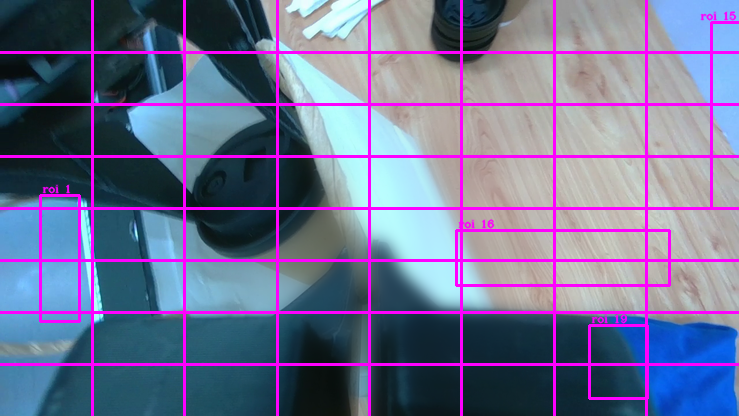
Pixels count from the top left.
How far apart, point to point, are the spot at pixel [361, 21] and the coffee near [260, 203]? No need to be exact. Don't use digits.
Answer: Forty-six centimetres
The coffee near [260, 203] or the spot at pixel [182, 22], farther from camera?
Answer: The coffee near [260, 203]
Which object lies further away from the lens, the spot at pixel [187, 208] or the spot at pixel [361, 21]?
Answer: The spot at pixel [361, 21]
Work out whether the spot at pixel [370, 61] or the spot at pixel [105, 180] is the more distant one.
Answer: The spot at pixel [370, 61]
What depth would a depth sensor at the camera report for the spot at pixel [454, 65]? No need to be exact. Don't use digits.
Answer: Fifty-four centimetres
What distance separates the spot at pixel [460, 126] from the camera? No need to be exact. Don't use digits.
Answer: Fifty-two centimetres
